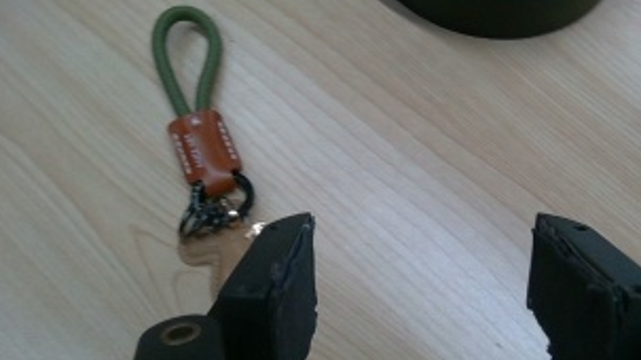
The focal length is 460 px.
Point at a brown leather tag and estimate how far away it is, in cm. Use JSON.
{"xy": [208, 157], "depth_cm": 20.7}
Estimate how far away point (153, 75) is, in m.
0.23
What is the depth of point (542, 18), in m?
0.23
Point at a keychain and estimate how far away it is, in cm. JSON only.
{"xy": [218, 234], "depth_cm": 20.2}
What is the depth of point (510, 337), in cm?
19.8
